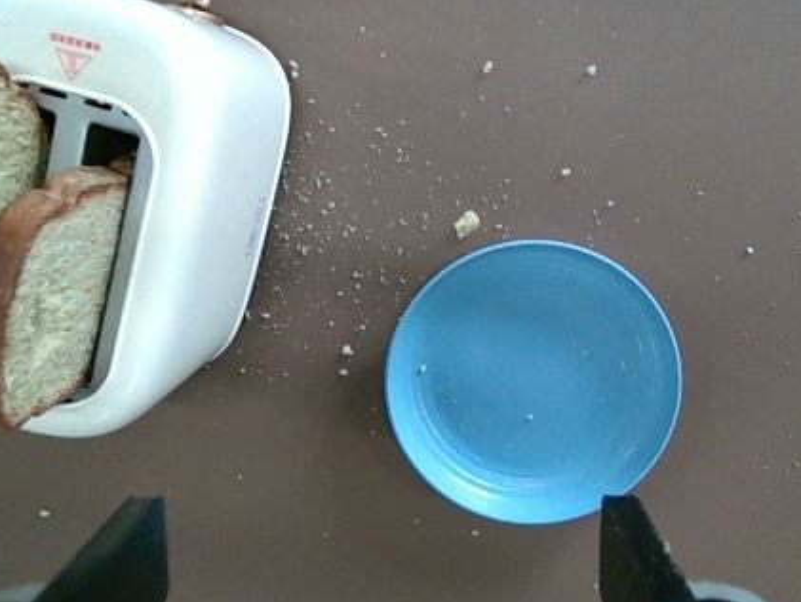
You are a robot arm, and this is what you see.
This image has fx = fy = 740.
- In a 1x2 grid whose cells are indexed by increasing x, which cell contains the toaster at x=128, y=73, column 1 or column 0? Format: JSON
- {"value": "column 0"}
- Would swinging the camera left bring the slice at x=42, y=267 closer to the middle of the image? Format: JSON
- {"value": "yes"}
